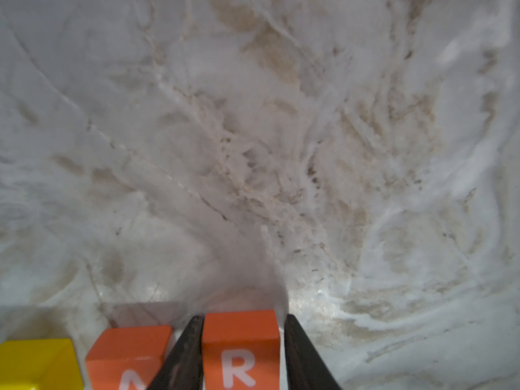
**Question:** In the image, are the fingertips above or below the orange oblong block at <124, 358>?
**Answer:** above

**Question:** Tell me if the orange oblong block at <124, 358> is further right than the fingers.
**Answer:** no

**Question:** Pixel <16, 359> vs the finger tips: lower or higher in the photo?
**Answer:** lower

